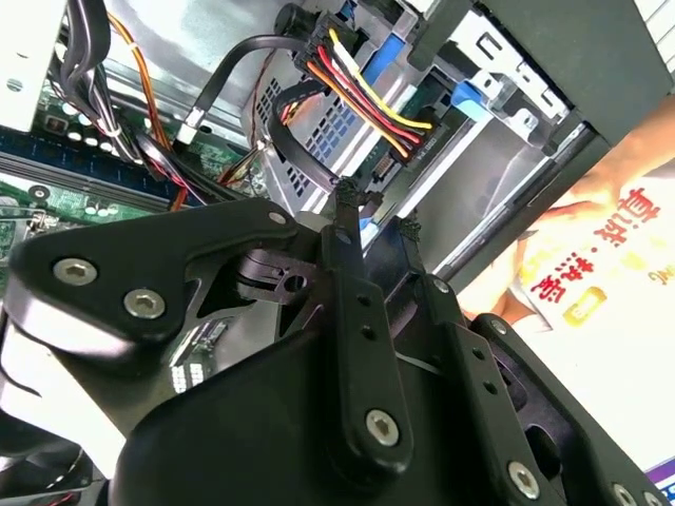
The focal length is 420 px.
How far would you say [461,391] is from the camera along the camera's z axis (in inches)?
3.22

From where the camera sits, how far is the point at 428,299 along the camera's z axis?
115mm

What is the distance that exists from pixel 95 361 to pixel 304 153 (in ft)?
0.37

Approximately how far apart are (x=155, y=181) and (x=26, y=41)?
0.609 feet

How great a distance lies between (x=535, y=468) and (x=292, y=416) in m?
0.04

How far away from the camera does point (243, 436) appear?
6.0 centimetres

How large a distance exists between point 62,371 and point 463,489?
0.07 metres

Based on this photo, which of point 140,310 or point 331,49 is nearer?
point 140,310

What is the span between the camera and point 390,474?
0.195 ft

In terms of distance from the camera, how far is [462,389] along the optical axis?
8.2 centimetres

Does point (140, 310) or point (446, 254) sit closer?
point (140, 310)

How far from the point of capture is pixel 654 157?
1.616ft

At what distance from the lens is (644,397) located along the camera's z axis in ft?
2.16

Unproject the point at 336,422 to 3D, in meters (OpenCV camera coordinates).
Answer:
(0.000, 0.026, 0.063)

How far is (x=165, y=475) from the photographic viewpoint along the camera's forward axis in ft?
0.17

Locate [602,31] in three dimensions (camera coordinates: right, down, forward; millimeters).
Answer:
(101, -83, 156)

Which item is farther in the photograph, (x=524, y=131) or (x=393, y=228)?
(x=524, y=131)
